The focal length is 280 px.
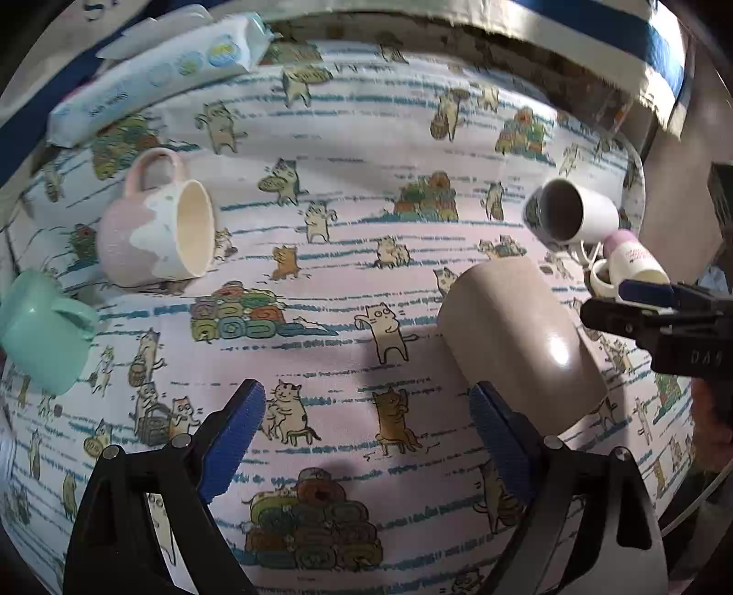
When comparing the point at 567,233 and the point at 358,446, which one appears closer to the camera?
the point at 358,446

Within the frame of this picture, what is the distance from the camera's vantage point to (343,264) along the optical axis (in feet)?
0.76

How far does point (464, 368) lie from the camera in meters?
0.16

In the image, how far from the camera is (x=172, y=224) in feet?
0.51

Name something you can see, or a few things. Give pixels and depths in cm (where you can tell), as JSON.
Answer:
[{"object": "mint-green cup", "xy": [41, 330]}, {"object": "beige cup", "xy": [518, 339], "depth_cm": 12.4}, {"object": "pink-and-white mug", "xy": [156, 229], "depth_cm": 15.2}, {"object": "cat-print cloth", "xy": [348, 238], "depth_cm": 25.5}]

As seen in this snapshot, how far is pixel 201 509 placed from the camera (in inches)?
1.72

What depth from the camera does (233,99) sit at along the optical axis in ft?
0.50

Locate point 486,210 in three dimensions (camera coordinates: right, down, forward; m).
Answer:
(0.144, -0.113, 0.299)

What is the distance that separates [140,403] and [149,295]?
0.09 metres

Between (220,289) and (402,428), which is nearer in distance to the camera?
(402,428)

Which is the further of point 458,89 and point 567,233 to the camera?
point 567,233

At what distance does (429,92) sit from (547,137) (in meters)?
0.16

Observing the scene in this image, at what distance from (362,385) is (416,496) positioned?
77 millimetres

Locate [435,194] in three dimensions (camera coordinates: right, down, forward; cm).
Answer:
(7.6, -12.0, 27.9)

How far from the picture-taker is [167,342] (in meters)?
0.17

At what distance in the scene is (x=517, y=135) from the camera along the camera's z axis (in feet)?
0.74

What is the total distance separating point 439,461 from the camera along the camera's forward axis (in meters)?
0.14

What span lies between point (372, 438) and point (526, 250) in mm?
252
